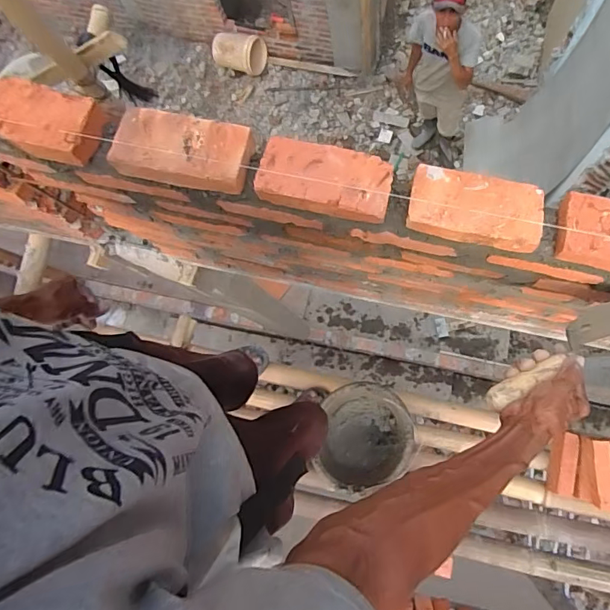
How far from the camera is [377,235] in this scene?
0.617 meters

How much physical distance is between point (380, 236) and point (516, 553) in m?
1.171

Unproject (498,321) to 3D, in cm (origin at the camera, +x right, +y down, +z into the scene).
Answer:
(45.6, 3.3, 103.1)

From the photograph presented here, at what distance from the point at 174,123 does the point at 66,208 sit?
1.975 ft

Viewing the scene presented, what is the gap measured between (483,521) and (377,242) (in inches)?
43.76

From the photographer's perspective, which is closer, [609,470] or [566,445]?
[609,470]

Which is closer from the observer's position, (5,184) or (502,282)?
(502,282)

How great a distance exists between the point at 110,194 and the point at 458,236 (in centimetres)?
53.9

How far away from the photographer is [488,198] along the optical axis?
51.9 centimetres

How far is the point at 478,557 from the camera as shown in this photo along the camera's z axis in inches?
52.74

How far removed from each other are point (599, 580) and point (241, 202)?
4.641 ft

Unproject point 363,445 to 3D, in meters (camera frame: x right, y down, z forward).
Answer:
(0.179, 0.383, 1.352)

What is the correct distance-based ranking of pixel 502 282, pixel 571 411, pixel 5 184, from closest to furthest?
pixel 571 411, pixel 502 282, pixel 5 184

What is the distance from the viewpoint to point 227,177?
0.572 metres

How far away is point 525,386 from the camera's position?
0.538 metres

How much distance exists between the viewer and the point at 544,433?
0.491 metres

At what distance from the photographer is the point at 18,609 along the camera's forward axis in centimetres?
18.4

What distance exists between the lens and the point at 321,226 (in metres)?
0.640

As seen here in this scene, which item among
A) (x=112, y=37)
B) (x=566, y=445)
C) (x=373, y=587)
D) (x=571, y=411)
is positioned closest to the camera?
(x=373, y=587)

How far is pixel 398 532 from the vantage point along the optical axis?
1.332 feet

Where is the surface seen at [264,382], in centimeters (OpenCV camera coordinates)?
(-10.5, 21.7, 146.8)

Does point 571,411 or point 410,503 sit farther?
point 571,411

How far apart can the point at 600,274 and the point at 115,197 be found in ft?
2.356
